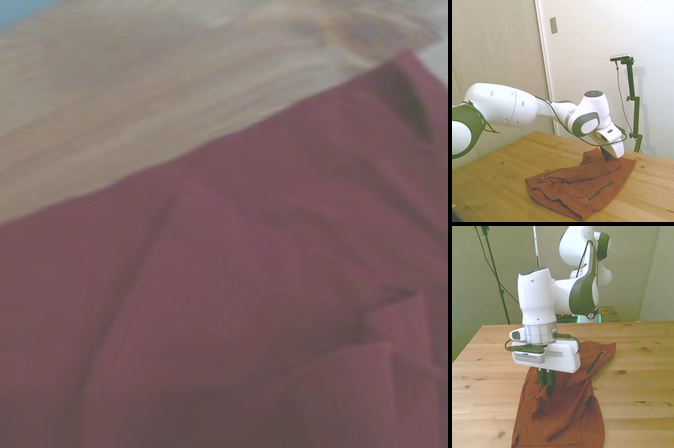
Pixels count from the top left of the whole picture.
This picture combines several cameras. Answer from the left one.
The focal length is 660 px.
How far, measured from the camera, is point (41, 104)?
23.2cm

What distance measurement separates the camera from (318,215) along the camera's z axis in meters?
0.21

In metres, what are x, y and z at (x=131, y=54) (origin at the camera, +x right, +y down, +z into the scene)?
(-0.033, -0.060, 0.234)

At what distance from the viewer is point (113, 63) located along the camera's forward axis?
23.4cm

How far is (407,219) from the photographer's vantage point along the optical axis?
20.8 cm

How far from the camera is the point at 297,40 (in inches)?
8.99

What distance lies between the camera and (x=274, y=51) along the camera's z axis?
0.749 ft

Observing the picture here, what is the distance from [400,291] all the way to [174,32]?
0.12 metres

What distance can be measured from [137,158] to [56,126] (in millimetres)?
32

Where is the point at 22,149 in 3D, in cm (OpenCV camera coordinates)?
(-6.9, -2.6, 22.8)

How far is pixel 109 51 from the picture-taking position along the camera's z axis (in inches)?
9.27

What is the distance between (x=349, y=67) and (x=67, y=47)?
99 mm

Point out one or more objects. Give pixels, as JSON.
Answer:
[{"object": "shorts", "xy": [241, 354]}]

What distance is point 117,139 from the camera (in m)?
0.23

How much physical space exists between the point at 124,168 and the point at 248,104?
1.85 inches
